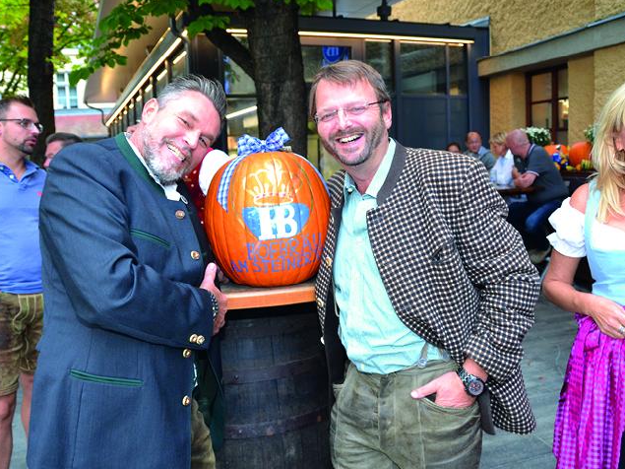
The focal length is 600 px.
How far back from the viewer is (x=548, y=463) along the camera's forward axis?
3527 millimetres

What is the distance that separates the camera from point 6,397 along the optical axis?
10.5ft

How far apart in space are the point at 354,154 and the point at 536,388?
134 inches

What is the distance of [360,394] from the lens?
2.04 meters

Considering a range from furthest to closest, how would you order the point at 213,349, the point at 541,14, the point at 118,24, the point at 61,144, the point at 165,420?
the point at 541,14 > the point at 118,24 > the point at 61,144 > the point at 213,349 > the point at 165,420

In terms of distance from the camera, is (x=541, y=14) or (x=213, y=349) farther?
(x=541, y=14)

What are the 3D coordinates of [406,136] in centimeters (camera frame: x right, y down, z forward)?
(201, -211, 1303)

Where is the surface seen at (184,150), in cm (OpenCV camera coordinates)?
(-41, -27, 191)

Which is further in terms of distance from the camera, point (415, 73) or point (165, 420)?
point (415, 73)

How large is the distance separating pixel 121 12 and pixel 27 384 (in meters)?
4.41

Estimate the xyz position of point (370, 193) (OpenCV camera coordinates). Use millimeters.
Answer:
(193, -136, 2010)

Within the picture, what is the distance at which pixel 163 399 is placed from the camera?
179 centimetres

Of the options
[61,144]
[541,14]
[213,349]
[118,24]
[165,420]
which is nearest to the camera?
[165,420]

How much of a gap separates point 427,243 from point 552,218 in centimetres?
82

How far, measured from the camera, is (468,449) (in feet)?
6.36

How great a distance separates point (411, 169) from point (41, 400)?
4.26 feet

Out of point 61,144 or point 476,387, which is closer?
point 476,387

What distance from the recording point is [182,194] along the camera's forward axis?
2130mm

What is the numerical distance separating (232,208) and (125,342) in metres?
0.67

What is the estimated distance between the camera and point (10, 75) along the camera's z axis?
27153mm

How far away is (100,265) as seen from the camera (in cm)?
159

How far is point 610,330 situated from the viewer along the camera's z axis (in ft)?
6.82

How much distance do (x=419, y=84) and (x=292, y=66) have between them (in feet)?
27.6
